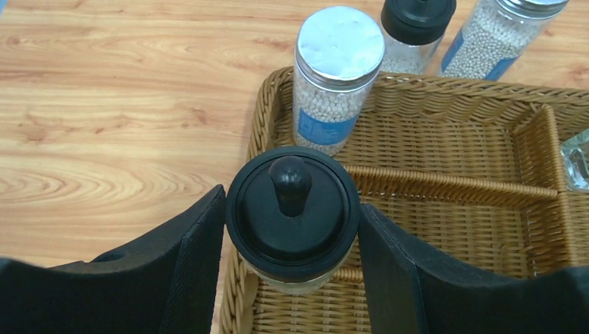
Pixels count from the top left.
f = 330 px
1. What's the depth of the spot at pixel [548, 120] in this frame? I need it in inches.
11.5 in
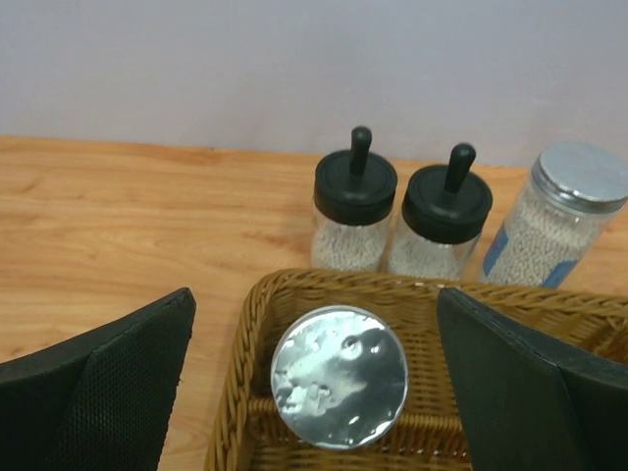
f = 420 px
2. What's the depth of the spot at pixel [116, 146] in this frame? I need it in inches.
19.7 in
